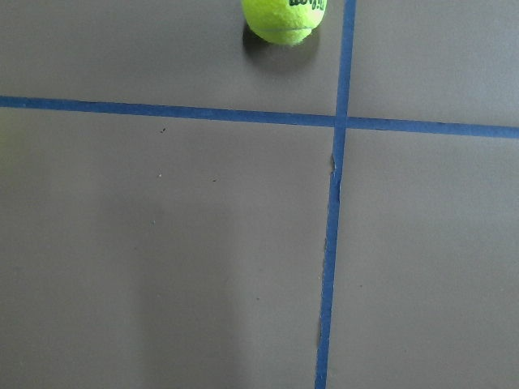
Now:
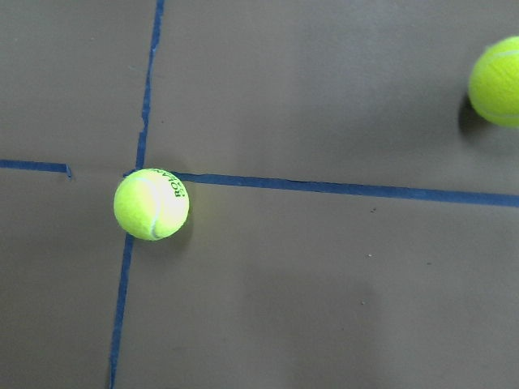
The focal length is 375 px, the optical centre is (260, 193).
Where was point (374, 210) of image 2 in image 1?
[163, 130]
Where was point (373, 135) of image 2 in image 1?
[161, 53]
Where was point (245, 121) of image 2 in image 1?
[27, 35]
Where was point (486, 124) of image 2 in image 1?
[267, 44]
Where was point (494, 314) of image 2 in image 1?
[270, 224]
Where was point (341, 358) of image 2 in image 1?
[135, 276]
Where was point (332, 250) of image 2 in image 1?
[123, 173]
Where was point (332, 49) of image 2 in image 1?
out of view
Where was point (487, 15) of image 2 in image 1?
out of view
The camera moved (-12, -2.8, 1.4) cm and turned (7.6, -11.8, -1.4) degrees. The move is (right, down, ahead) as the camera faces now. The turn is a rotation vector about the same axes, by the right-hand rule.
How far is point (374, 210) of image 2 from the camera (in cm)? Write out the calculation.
In image 1: (163, 130)
Lens distortion: small
Corrected for the turn = (163, 130) rotated by (-7.6, 11.8, 1.4) degrees = (244, 180)
Disparity in x = 244 - 374 = -130 px
Pixels from centre = 244 - 260 = -16 px
Depth = (focal length × move right - pixels from centre × move ahead) / disparity = (375 × (-12) - (-16) × 1.4) / (-130) = (-4500 - (-22.4)) / (-130) = -4477.6 / (-130) = 34.4 cm
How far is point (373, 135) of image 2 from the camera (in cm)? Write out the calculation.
In image 1: (161, 53)
Lens distortion: small
Corrected for the turn = (161, 53) rotated by (-7.6, 11.8, 1.4) degrees = (245, 109)
Disparity in x = 245 - 373 = -128 px
Pixels from centre = 245 - 260 = -15 px
Depth = (focal length × move right - pixels from centre × move ahead) / disparity = (375 × (-12) - (-15) × 1.4) / (-128) = (-4500 - (-21)) / (-128) = -4479 / (-128) = 35.0 cm
